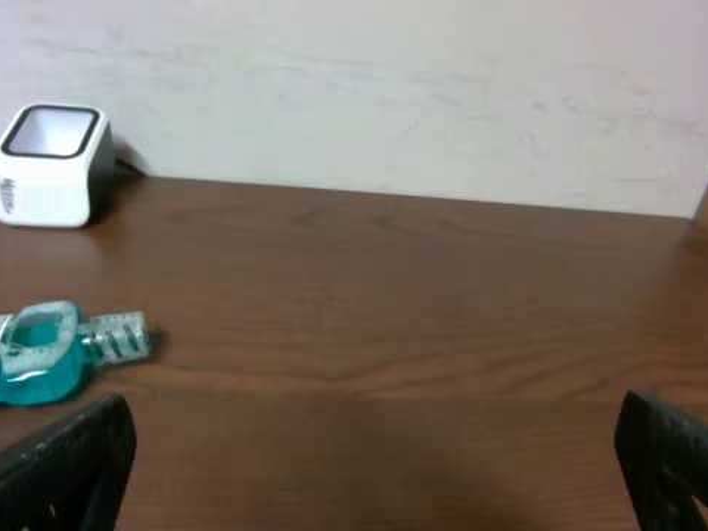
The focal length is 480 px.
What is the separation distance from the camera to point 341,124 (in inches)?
21.84

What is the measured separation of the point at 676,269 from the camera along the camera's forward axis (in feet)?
1.653

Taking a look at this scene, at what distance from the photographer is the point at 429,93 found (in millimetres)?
540

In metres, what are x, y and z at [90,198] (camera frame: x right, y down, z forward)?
(-0.247, -0.063, 0.454)

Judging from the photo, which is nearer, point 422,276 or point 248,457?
point 248,457

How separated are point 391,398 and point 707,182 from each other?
566 mm

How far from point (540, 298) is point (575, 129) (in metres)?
0.258

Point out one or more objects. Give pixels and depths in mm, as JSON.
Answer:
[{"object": "scanner", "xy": [43, 165], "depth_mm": 430}, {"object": "table", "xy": [491, 339], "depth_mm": 375}]

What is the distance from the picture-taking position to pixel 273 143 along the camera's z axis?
0.565 m

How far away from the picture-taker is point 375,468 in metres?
0.269

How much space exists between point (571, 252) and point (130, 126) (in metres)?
0.513

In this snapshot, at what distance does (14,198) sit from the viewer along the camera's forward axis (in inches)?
17.16

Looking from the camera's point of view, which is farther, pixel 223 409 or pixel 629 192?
pixel 629 192

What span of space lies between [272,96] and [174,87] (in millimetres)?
106

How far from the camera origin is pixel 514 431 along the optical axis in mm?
299

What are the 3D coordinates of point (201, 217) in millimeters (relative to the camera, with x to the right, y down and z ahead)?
(-158, -50, 502)

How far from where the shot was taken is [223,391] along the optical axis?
12.13 inches

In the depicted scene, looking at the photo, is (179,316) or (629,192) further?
(629,192)
